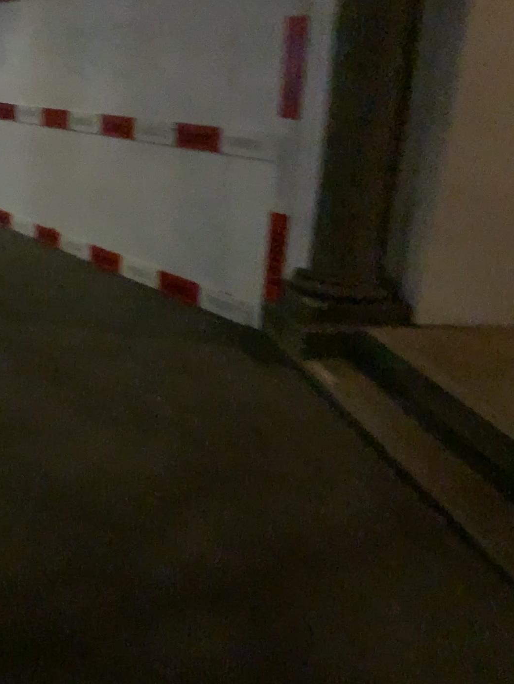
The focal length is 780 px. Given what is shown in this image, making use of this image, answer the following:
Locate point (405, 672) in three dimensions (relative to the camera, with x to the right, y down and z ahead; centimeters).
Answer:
(36, 81, 196)

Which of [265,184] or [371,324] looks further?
[265,184]

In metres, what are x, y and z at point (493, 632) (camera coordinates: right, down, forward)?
(0.62, 0.77, 2.13)

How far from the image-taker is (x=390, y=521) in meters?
2.62

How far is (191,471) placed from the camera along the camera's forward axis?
2.88 m

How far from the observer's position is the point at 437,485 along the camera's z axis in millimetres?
2849

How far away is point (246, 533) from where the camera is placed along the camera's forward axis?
98.3 inches

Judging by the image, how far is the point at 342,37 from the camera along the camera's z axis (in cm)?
376

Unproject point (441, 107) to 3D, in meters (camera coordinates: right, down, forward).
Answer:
(0.91, -1.15, 3.84)

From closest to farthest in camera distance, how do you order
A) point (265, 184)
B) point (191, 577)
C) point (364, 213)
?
1. point (191, 577)
2. point (364, 213)
3. point (265, 184)

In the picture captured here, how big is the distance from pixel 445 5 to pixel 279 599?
2.96 m

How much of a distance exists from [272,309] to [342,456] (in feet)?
4.57

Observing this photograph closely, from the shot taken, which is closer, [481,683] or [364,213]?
[481,683]

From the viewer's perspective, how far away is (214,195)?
477 centimetres

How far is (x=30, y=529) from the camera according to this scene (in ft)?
7.86

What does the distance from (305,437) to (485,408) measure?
73 cm

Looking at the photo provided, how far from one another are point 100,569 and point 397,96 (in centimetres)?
267

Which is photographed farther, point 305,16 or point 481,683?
point 305,16

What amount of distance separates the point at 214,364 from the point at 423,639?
2.08 m

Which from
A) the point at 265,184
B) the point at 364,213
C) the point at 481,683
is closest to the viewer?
the point at 481,683

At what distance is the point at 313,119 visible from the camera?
3995mm

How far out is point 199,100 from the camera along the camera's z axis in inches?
185

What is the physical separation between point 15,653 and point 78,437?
1228mm
